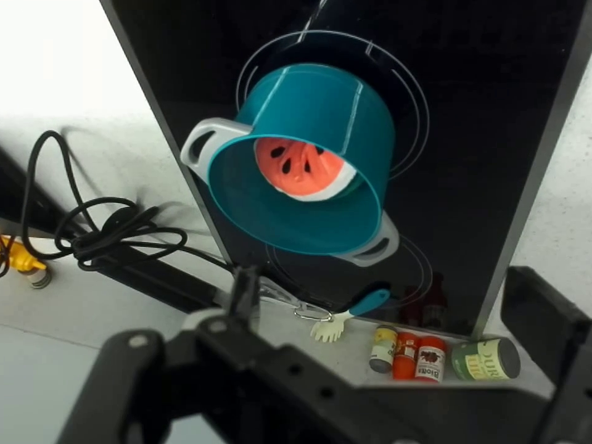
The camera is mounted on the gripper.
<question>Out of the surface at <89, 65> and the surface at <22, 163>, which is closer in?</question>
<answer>The surface at <89, 65> is nearer.</answer>
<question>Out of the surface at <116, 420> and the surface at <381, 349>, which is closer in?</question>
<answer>The surface at <116, 420> is nearer.</answer>
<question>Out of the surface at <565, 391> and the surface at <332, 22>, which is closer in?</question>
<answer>The surface at <565, 391> is nearer.</answer>
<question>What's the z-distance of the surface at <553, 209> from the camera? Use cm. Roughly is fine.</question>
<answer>It's roughly 35 cm from the lens.</answer>
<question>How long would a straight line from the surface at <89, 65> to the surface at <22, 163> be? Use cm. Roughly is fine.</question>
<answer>roughly 22 cm</answer>
